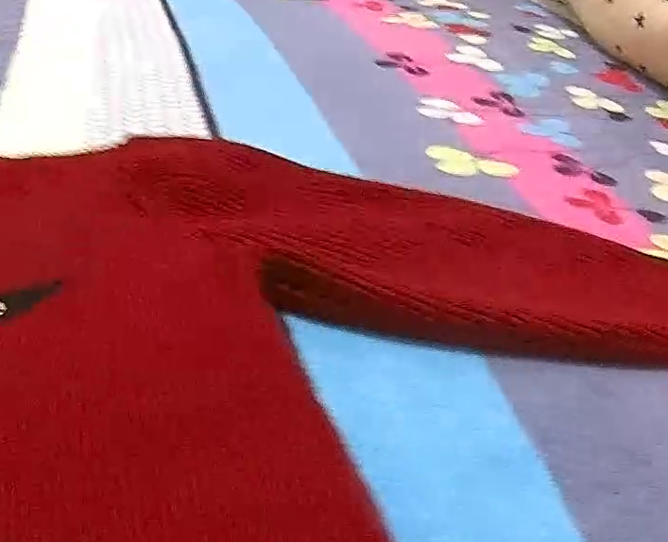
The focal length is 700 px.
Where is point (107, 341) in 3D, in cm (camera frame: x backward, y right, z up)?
(-35.2, -11.7, -3.5)

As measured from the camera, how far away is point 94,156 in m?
0.495

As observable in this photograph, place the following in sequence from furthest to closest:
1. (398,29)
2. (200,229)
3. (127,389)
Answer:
(398,29) > (200,229) > (127,389)

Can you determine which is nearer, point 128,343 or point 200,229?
point 128,343

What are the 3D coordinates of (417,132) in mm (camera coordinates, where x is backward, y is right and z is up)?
(-652, 78, 130)

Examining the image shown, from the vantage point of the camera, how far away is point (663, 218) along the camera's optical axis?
0.583 metres

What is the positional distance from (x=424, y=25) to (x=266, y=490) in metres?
0.825

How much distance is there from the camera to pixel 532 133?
695 mm

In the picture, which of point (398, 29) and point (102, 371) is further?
point (398, 29)

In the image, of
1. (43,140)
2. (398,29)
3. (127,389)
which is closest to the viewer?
(127,389)

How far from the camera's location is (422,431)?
0.344 metres

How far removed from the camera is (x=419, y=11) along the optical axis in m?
1.022

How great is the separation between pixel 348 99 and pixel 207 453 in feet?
1.572

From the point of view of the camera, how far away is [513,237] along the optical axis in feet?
1.519

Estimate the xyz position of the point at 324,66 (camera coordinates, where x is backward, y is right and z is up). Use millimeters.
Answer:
(-781, -8, 233)

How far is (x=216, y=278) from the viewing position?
38.3cm

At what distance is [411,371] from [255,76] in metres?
0.458

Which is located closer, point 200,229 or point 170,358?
point 170,358

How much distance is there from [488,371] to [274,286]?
0.128 m

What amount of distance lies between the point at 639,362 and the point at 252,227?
0.815 feet

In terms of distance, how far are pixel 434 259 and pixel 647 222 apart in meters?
0.259

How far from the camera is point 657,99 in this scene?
33.55 inches

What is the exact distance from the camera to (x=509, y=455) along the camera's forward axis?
337mm
